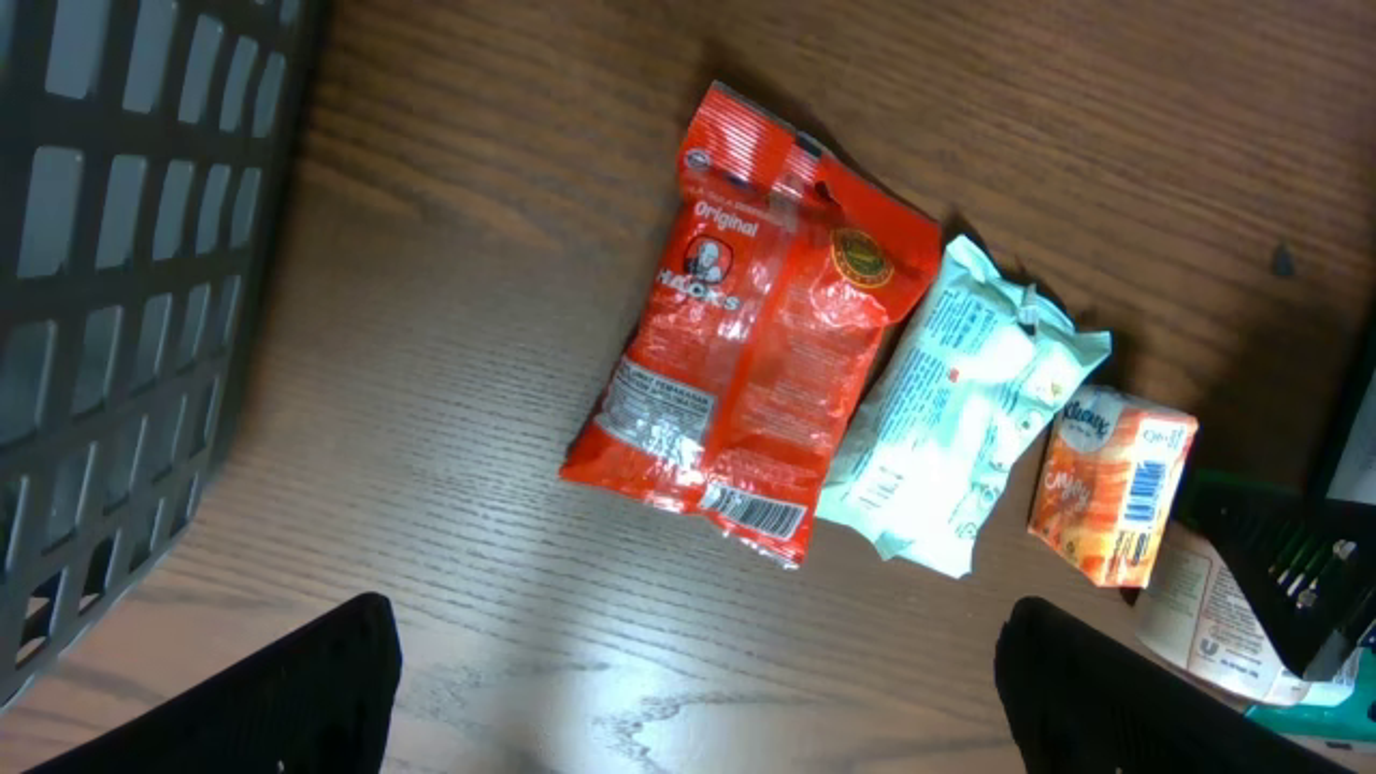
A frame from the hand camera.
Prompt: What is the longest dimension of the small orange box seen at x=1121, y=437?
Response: 73 mm

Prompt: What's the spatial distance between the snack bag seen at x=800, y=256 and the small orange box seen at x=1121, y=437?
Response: 145 mm

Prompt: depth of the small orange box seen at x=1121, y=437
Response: 272 mm

